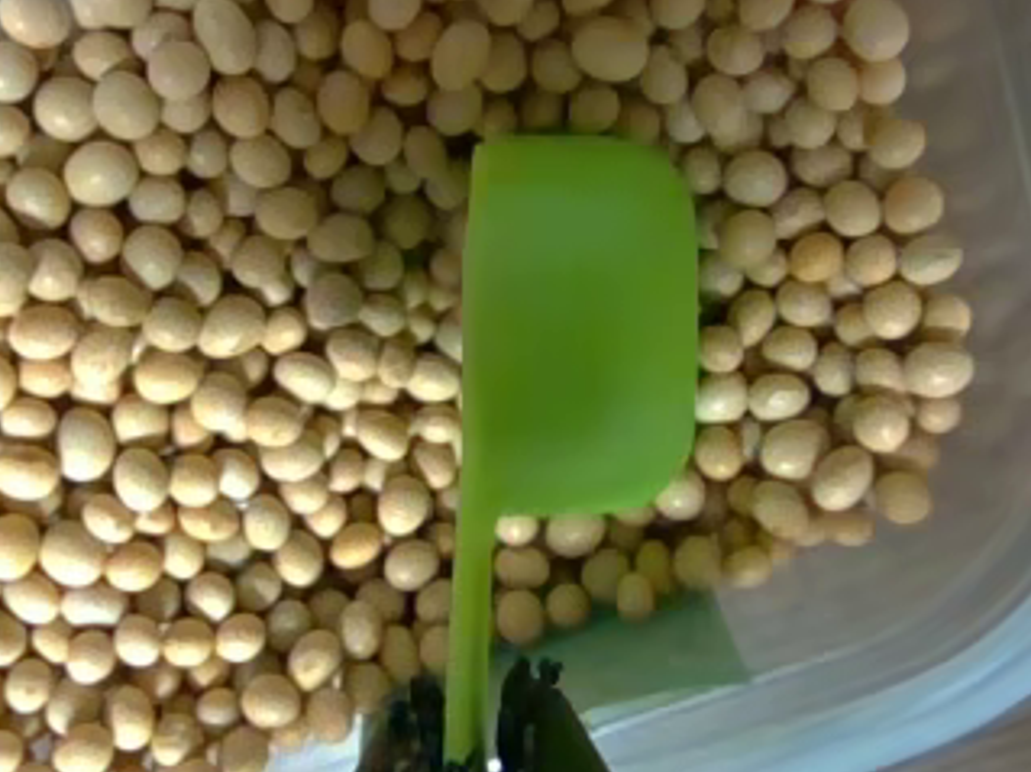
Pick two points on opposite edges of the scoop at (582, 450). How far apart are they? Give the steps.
True size ~ 2.1 cm
Edges: (462, 446), (681, 455)
Size in the image = sqrt((681 - 462)**2 + (455 - 446)**2) = 219 px
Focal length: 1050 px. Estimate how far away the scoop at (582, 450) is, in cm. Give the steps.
Distance from the camera = focal length * true size / size in the image = 1050 * 2.1 / 219 = 10.1 cm
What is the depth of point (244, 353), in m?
0.12
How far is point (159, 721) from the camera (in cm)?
12.5
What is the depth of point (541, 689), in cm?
8.4
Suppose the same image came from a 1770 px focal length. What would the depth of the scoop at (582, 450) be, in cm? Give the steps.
Distance from the camera = focal length * true size / size in the image = 1770 * 2.1 / 219 = 17.0 cm
